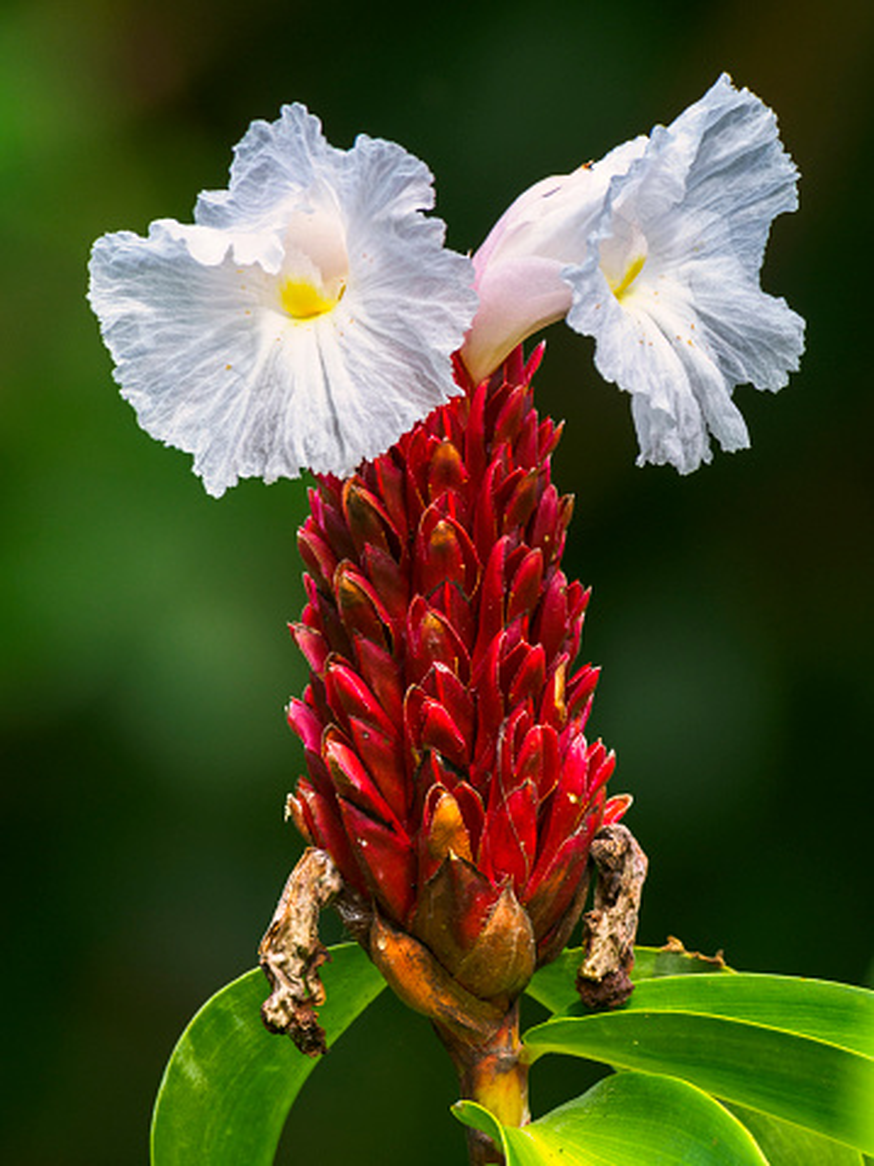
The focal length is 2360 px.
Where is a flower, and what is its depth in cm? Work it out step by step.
Location: (454, 702)
Opposite edges: (463, 376), (463, 1023)
Span in pixels = 1023 − 376 = 647 px
Physical span ≈ 11.7 cm
Distance = focal length × physical span / span in pixels = 2360 × 11.7 / 647 = 42.7 cm
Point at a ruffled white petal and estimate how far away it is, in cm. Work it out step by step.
Location: (271, 346)
Opposite edges: (135, 405), (432, 220)
Span in pixels = √((432 − 135)² + (405 − 220)²) = 350 px
Physical span ≈ 6.2 cm
Distance = focal length × physical span / span in pixels = 2360 × 6.2 / 350 = 41.8 cm
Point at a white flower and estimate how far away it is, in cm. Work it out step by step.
Location: (658, 271)
Opposite edges: (639, 461), (726, 81)
Span in pixels = √((726 − 639)² + (461 − 81)²) = 390 px
Physical span ≈ 7.1 cm
Distance = focal length × physical span / span in pixels = 2360 × 7.1 / 390 = 43.0 cm
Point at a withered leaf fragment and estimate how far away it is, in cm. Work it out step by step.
Location: (298, 953)
Opposite edges: (298, 1047), (310, 848)
Span in pixels = √((310 − 298)² + (1047 − 848)²) = 199 px
Physical span ≈ 3.7 cm
Distance = focal length × physical span / span in pixels = 2360 × 3.7 / 199 = 43.9 cm
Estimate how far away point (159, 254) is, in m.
0.416
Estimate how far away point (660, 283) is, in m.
0.437
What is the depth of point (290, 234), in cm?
42.2
